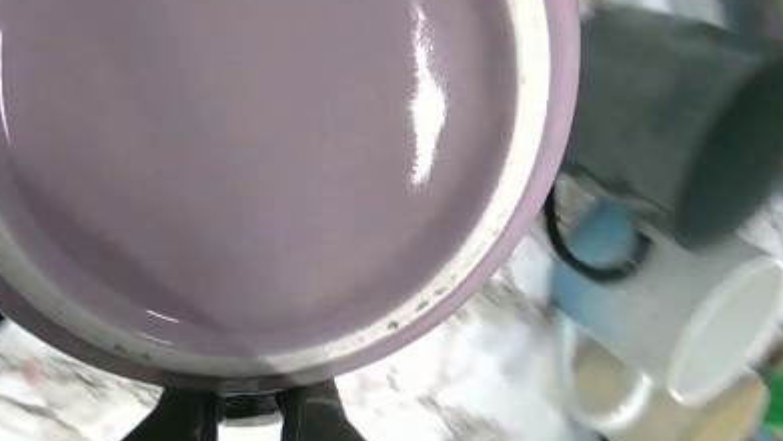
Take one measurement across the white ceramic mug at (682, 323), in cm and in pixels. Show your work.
Real size ≈ 12.6 cm
Edge pixels: (557, 353), (781, 301)
Size in pixels = √((781 − 557)² + (353 − 301)²) = 230 px
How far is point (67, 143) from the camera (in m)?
0.095
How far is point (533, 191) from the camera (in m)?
0.108
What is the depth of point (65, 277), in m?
0.102
